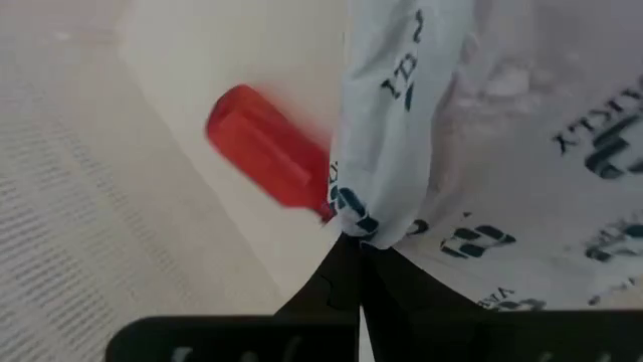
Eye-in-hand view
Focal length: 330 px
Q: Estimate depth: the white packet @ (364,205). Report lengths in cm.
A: Roughly 9.5 cm.
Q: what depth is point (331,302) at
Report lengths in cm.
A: It's 6.2 cm away.
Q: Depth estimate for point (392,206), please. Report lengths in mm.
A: About 94 mm.
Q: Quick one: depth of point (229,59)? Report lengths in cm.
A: It's about 20.1 cm away.
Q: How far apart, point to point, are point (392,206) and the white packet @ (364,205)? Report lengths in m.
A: Around 0.008 m.
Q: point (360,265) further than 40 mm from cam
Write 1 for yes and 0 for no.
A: 1
